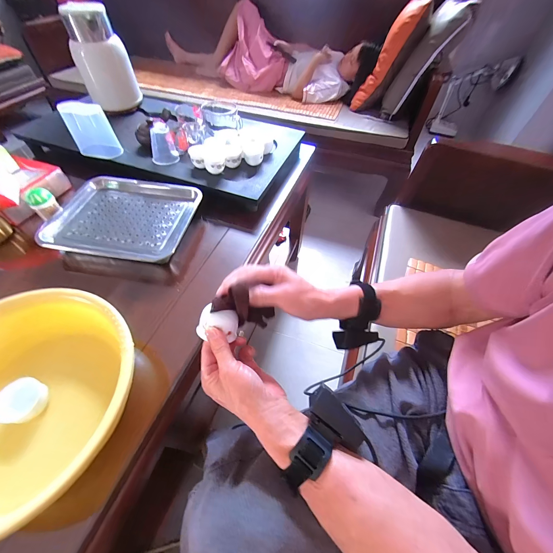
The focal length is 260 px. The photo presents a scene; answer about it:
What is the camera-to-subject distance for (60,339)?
411 mm

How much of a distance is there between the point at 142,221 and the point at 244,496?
1.780 feet

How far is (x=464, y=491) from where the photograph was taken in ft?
0.961

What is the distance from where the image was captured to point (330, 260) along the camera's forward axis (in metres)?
1.247

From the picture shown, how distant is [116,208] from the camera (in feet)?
2.021

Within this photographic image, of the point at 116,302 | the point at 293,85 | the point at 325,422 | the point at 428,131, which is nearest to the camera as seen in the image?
the point at 325,422

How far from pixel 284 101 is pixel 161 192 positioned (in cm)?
98.9

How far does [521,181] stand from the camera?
72.3 cm

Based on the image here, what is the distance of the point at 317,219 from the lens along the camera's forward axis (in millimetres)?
1434

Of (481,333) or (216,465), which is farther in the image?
(481,333)

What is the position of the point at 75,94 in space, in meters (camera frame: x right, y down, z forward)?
(-1.156, -1.045, 1.514)

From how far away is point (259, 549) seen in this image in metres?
0.257

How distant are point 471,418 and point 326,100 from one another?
143.3cm

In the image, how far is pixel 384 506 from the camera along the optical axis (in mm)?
255

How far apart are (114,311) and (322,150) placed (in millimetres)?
1224

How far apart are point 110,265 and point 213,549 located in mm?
527

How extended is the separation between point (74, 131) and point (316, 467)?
0.886 metres

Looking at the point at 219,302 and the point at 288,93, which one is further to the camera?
the point at 288,93

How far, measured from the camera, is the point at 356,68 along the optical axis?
1390mm

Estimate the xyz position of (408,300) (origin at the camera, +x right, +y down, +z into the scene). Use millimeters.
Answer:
(196, 35, 393)

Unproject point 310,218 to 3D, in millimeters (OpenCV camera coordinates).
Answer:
(184, -315, 1430)

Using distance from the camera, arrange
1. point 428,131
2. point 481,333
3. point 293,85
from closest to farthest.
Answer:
1. point 481,333
2. point 293,85
3. point 428,131

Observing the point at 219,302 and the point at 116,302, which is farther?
the point at 116,302
